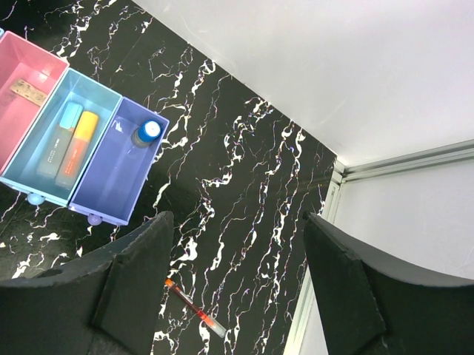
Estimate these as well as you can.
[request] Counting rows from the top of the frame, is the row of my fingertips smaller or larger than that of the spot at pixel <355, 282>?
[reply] The row number is smaller for the fingertips.
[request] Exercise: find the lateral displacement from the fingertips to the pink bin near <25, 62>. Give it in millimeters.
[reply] Best guess: 301 mm left.
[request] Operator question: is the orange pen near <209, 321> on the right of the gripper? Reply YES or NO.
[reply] NO.
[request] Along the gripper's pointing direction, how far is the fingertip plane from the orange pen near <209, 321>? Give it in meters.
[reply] 0.05 m.
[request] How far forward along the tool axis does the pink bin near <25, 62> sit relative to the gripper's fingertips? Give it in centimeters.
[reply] 31 cm forward.
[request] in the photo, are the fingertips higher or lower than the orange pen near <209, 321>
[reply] The fingertips are higher in the photo.
